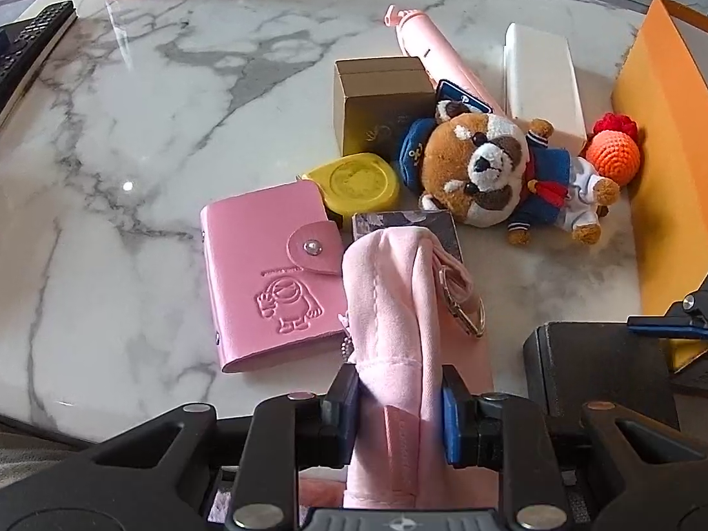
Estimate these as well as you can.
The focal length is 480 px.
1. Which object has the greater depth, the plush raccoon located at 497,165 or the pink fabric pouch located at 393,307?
The plush raccoon
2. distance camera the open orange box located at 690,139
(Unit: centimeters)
Approx. 24.0 cm
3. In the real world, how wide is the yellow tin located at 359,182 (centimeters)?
Approx. 4.6 cm
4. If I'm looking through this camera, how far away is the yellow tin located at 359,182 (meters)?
Approx. 0.282 m
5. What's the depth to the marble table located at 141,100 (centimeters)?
Approx. 33.6 cm
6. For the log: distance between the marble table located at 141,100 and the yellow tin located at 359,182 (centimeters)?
Approx. 21.2 cm
